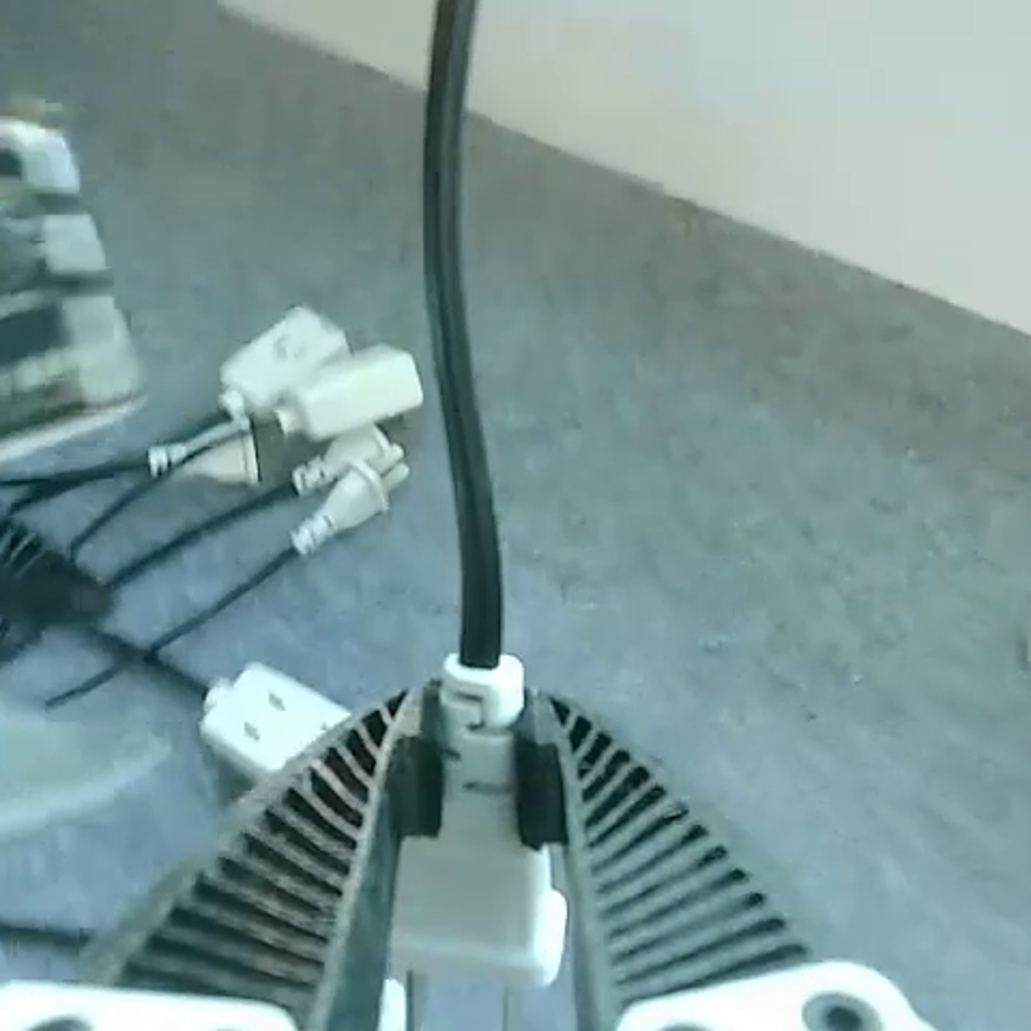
### Swinging the camera left or right: which one points it more at the white plug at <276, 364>?
Left.

### If fog creeps into the image from the top edge, which of the white plug or the white corded block at <260, 718> is swallowed first?
The white plug.

